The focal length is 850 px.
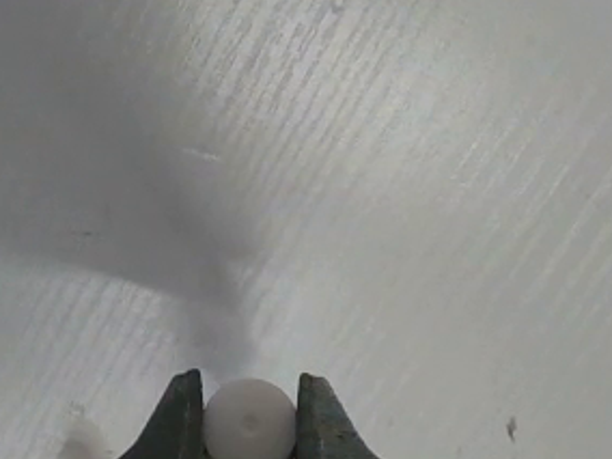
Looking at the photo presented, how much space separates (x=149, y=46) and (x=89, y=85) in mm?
12

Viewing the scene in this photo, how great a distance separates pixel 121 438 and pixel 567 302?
10.2 centimetres

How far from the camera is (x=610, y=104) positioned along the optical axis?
6.68 inches

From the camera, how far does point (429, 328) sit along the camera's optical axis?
0.603 feet

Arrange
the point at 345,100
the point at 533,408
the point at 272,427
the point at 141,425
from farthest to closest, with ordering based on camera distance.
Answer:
the point at 533,408 > the point at 141,425 > the point at 345,100 > the point at 272,427

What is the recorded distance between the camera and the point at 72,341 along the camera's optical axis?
0.16 m

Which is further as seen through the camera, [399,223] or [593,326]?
[593,326]

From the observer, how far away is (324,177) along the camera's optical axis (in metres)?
0.16

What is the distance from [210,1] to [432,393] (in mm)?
101

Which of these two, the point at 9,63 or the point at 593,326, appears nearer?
the point at 9,63

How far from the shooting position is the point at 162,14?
141mm

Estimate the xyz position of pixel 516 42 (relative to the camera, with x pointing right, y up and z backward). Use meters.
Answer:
(0.038, 0.034, -0.159)

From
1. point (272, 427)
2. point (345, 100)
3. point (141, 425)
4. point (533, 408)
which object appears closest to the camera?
point (272, 427)

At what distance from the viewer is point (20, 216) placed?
0.491ft

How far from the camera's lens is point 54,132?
0.14 m

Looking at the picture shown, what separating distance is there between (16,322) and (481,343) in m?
0.10

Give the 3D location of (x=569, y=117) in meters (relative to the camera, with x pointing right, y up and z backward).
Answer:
(0.051, 0.021, -0.168)

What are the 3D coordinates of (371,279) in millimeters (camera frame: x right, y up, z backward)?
(13, -10, -174)

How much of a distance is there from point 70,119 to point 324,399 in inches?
2.52

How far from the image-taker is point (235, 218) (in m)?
0.16

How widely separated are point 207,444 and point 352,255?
63mm

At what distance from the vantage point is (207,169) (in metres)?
0.15

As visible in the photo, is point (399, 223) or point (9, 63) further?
point (399, 223)
